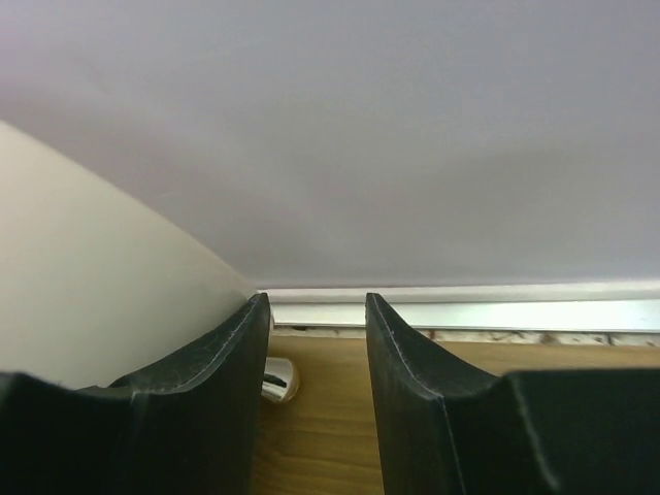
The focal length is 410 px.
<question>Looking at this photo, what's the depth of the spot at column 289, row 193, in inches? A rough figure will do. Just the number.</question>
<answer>7</answer>
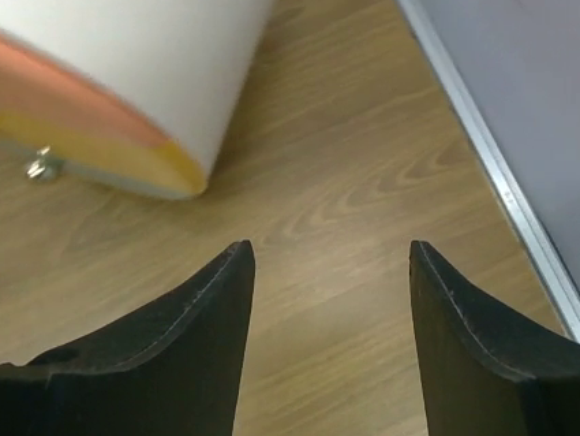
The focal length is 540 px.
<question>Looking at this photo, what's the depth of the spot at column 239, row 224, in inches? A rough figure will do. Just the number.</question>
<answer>16</answer>
